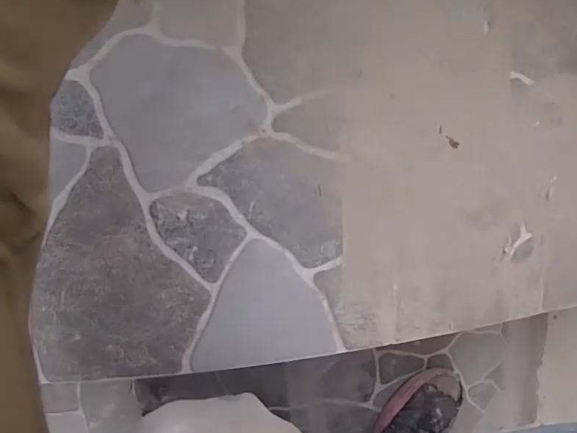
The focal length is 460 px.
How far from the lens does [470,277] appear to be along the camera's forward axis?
32.5cm

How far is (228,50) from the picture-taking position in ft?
0.87

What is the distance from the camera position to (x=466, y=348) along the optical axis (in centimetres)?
61.2

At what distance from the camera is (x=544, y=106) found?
32.0 centimetres

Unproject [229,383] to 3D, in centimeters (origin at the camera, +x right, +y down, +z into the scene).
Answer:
(-8.1, 19.7, 52.4)

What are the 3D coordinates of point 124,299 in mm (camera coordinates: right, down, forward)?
(-107, 49, 271)

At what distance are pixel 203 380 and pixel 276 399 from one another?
0.356 feet

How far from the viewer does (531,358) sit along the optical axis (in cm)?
62.9

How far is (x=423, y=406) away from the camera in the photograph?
55.3cm

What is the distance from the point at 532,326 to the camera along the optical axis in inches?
24.52

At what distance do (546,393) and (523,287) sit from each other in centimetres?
39.3

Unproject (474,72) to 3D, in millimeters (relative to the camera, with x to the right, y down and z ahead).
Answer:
(132, -109, 302)

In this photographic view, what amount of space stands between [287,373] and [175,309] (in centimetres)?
30.6

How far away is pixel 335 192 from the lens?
0.961ft

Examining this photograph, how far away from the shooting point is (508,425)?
0.63m
